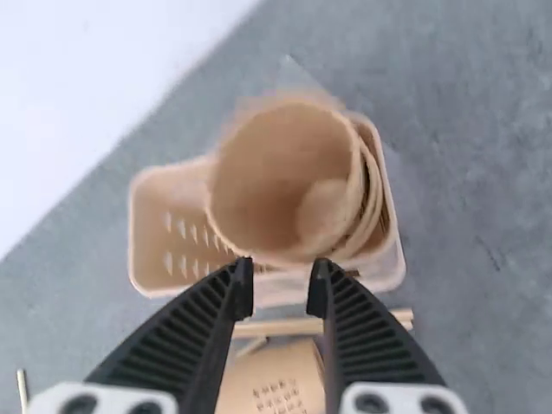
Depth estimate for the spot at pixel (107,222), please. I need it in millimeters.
459mm
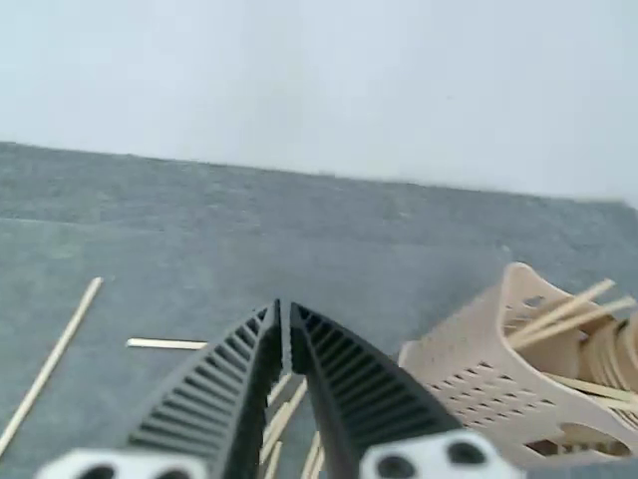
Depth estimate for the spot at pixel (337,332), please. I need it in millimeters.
115mm
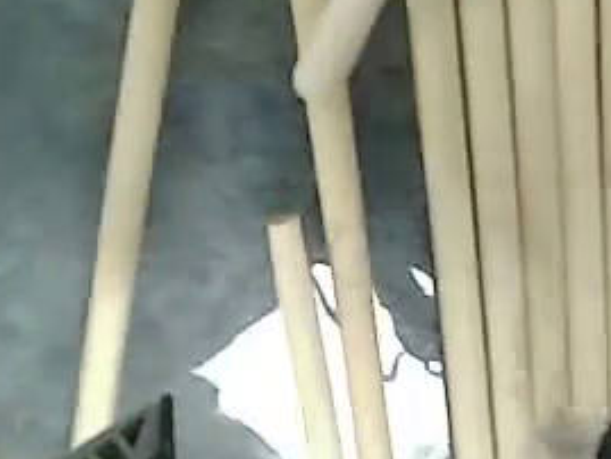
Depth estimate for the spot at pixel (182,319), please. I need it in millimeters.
139mm
